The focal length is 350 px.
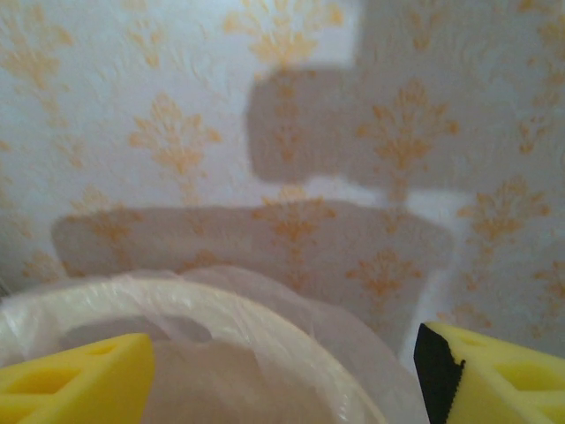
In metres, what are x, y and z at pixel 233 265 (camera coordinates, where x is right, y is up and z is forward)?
(-0.036, -0.043, 0.282)

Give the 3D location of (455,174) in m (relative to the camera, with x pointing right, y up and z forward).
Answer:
(0.112, 0.024, 0.218)

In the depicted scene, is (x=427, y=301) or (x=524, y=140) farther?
(x=427, y=301)

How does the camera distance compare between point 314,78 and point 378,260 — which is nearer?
point 314,78

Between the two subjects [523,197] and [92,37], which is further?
[523,197]

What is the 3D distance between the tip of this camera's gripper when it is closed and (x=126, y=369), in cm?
3.9

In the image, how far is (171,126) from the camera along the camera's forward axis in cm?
21.3

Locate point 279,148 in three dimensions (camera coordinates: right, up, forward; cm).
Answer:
(0.1, 4.0, 21.8)

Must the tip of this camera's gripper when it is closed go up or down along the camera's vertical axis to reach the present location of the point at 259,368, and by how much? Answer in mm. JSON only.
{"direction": "down", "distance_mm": 50}

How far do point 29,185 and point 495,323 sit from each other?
1.286 ft

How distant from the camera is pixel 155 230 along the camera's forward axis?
0.874 ft

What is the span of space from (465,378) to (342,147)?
0.164 m

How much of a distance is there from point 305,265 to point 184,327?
11.4 centimetres

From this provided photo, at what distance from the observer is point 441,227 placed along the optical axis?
0.244 metres

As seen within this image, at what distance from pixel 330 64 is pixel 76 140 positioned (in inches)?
6.56

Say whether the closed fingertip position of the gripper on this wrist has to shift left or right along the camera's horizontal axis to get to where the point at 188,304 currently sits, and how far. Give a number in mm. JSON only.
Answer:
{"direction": "left", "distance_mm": 49}

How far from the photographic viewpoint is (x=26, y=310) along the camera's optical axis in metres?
0.181

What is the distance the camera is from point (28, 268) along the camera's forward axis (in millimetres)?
303

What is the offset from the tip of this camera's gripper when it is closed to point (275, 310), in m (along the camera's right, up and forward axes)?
(-0.002, -0.011, 0.071)

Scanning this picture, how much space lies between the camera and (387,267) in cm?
27.1

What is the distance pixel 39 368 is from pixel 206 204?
0.180m

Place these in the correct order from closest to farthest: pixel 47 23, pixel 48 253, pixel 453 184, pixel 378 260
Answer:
pixel 47 23 → pixel 453 184 → pixel 378 260 → pixel 48 253

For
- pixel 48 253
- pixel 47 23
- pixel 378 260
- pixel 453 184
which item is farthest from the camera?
pixel 48 253

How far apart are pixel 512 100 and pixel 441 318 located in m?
0.192

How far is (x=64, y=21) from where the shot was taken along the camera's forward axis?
18.2 centimetres

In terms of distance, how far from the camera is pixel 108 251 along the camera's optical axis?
0.284 metres

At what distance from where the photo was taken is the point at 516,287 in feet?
0.896
